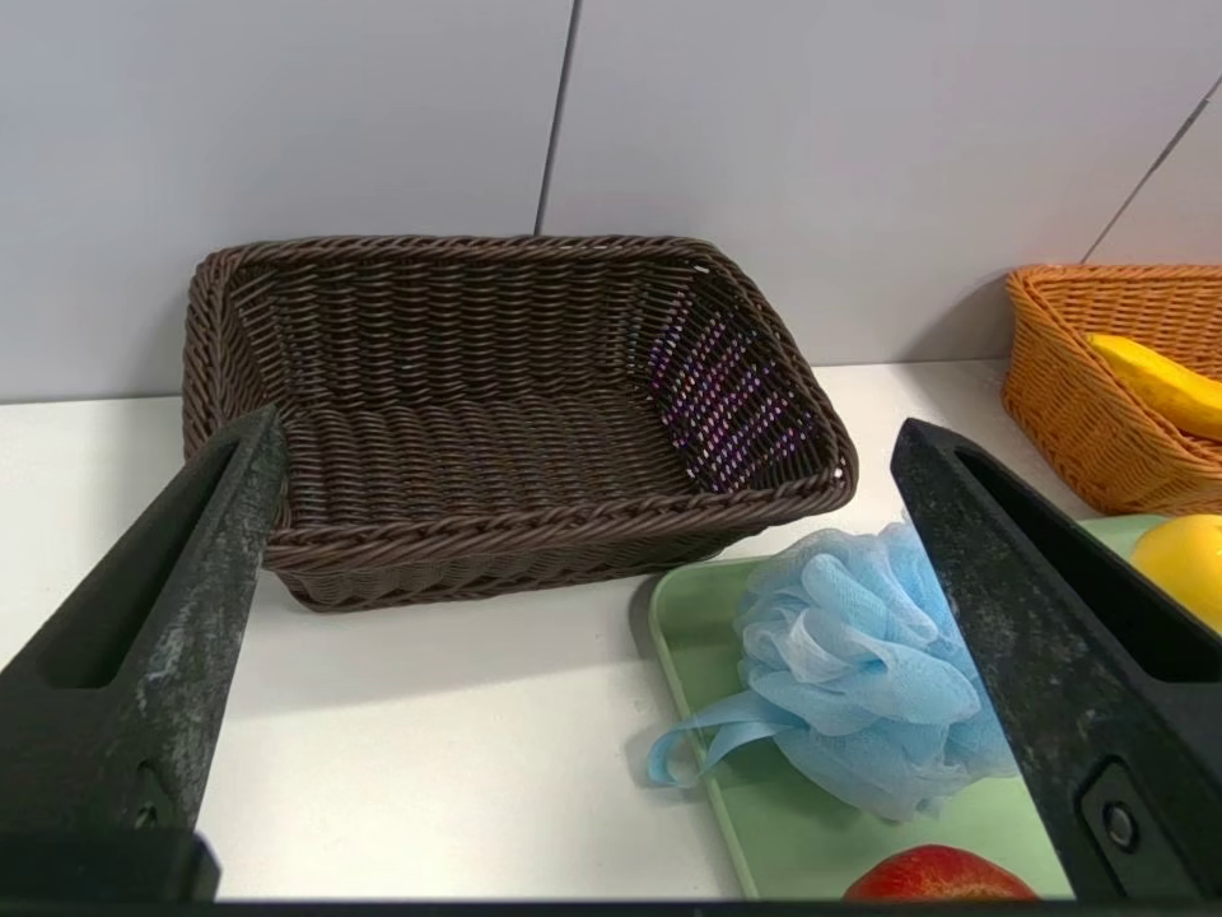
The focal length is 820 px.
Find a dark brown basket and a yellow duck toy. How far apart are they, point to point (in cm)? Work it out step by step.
Dark brown basket: at (526, 541), depth ≈ 32.5 cm
Yellow duck toy: at (1207, 575), depth ≈ 35.0 cm
Difference in the image plane ≈ 29.5 cm
Depth difference = 35.0 - 32.5 = 2.5 cm
Straight-line distance = √(difference in the image plane² + depth difference²) = √(29.5² + 2.5²) = 29.6 cm
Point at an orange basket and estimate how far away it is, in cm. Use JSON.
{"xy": [1083, 432], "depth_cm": 51.0}
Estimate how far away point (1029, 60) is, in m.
0.442
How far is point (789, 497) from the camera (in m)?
0.360
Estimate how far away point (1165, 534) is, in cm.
36.9
